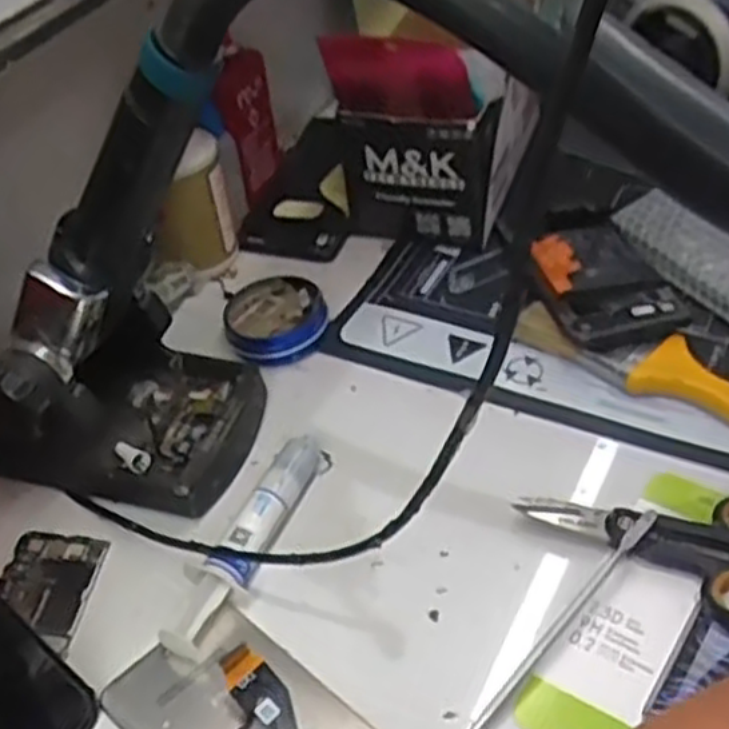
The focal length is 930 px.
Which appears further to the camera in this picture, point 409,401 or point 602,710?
point 409,401

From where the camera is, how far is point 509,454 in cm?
53.7

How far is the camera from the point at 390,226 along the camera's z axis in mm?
649

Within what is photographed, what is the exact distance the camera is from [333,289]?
62.9 cm

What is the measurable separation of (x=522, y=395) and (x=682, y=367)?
89 millimetres

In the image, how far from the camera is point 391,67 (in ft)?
1.878

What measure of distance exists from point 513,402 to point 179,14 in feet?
0.920

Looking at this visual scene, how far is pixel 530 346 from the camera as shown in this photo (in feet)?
1.807

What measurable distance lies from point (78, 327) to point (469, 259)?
0.284 metres

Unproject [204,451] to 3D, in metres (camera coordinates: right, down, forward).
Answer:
(-0.084, 0.046, 0.486)

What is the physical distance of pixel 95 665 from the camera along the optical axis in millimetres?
423

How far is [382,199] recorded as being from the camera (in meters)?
0.634

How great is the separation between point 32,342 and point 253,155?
11.50 inches

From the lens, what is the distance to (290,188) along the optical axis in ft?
2.314

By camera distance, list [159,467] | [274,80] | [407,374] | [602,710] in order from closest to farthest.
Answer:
[602,710] → [159,467] → [407,374] → [274,80]

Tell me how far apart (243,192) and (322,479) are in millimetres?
261

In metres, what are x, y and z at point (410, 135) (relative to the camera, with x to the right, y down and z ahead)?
(0.029, -0.143, 0.590)

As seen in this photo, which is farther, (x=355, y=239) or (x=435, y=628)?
(x=355, y=239)

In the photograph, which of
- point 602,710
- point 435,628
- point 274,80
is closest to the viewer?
point 602,710

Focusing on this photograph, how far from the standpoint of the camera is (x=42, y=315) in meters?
0.440

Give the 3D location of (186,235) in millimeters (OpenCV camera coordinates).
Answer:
(-117, -85, 619)

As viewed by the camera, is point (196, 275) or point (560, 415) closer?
point (560, 415)

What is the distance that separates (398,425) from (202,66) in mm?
240
